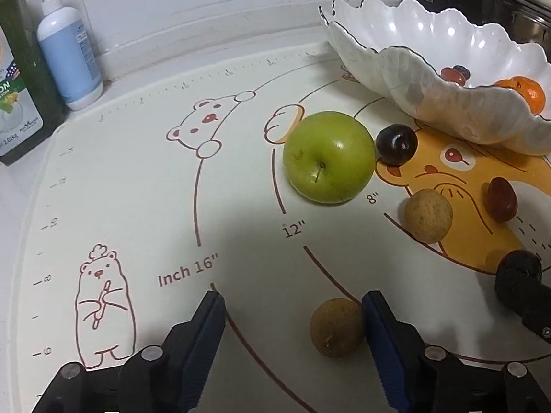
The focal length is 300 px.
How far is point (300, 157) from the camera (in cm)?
13.9
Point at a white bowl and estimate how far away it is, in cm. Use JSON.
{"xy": [411, 83], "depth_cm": 15.6}
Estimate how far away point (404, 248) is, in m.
0.145
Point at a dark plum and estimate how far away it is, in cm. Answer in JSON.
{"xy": [397, 143], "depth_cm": 16.7}
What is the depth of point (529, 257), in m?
0.110
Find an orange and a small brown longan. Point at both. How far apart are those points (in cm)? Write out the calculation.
Orange: pixel (529, 93), depth ≈ 19.1 cm
Small brown longan: pixel (337, 327), depth ≈ 10.2 cm
Gap across the image ≈ 26.2 cm
Depth gap = 19.1 - 10.2 = 8.9 cm
Distance = √(gap across the image² + depth gap²) = √(26.2² + 8.9²) = 27.7 cm
